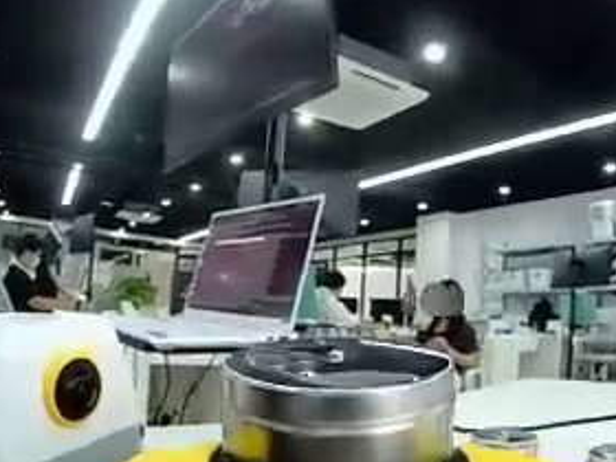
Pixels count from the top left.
true distance pixel <157, 188> to pixel <45, 192>:
1.76 m
depth of pixel <537, 238>:
5.00 m
pixel <45, 192> farther than pixel <533, 133> by:
2.03 m
dist pixel <533, 133> to pixel <524, 203>:
1.79 m
straight-line distance pixel <537, 238> to pixel <84, 104>:
5.16 m
